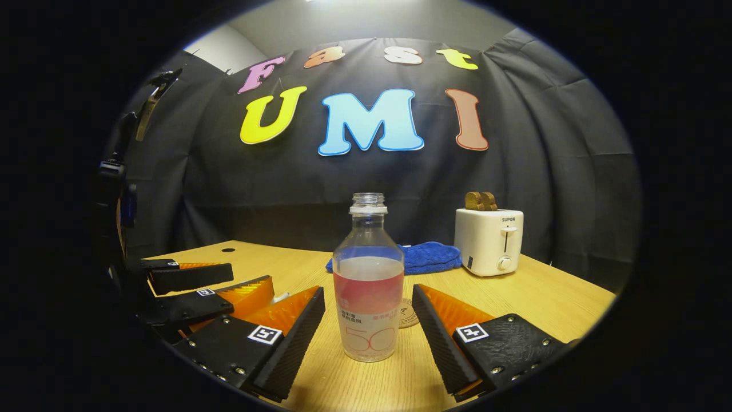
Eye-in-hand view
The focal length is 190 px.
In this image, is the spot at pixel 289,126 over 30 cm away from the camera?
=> yes
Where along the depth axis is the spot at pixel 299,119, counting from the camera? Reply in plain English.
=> The spot at pixel 299,119 has a depth from the camera of 56.2 cm.
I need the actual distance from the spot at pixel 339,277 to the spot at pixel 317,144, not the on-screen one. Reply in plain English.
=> Straight-line distance, the spot at pixel 339,277 to the spot at pixel 317,144: 55.1 cm.
